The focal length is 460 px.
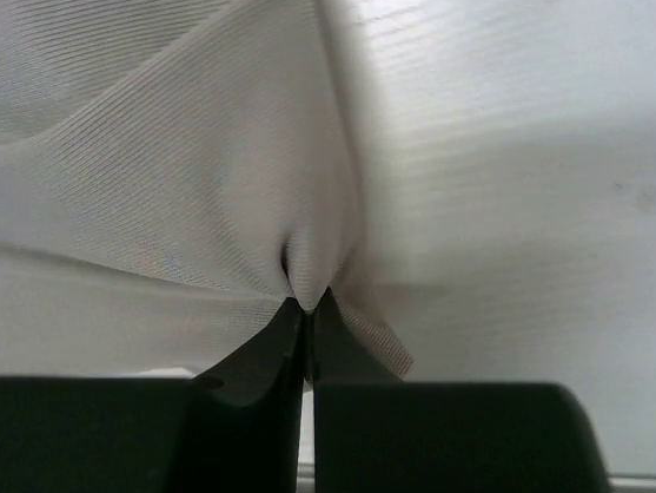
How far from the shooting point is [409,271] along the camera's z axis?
5.78 inches

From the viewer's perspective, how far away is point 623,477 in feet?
0.506

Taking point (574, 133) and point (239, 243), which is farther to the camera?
point (239, 243)

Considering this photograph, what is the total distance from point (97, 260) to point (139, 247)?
0.078 feet

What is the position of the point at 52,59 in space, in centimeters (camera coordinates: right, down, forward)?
(-8.7, -5.9, 14.5)

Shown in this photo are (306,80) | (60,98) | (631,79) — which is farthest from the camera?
(60,98)

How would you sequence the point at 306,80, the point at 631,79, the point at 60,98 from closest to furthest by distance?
the point at 631,79 → the point at 306,80 → the point at 60,98

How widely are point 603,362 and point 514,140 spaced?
0.075 metres

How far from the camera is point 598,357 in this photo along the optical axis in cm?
14.0

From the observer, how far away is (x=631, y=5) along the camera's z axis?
0.104 m

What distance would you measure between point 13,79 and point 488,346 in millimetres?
179

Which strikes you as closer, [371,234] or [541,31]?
[541,31]

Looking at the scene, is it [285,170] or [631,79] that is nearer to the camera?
[631,79]

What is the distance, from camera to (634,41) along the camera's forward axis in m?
0.106

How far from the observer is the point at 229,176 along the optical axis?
0.467ft

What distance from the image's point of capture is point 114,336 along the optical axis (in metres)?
0.193

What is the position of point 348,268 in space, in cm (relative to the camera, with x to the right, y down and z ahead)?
(0.7, 0.7, 15.1)

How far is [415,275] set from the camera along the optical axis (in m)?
0.147

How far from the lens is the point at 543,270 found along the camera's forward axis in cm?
13.3

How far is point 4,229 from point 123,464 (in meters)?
0.180

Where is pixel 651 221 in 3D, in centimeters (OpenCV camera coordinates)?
(8.6, -0.7, 12.0)

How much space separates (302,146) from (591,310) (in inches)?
3.86

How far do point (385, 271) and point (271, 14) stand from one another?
82mm
